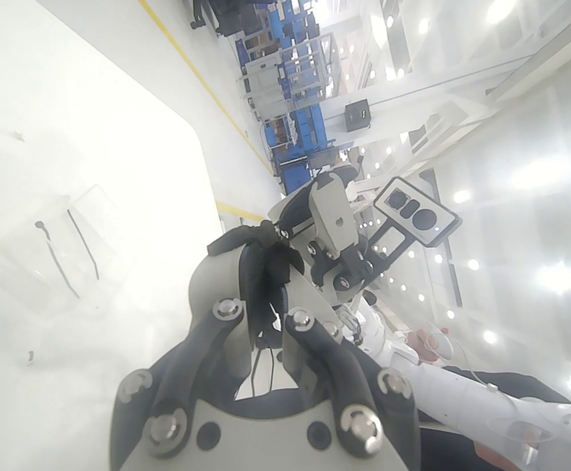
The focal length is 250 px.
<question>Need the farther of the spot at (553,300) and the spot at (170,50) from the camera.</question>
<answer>The spot at (553,300).</answer>
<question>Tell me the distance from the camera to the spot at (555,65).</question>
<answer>12.4 ft.</answer>
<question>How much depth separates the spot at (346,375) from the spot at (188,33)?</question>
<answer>9.1 ft.</answer>
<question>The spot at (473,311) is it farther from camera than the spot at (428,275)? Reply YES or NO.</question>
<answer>NO.</answer>
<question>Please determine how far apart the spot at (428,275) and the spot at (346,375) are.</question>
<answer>23.3 ft.</answer>
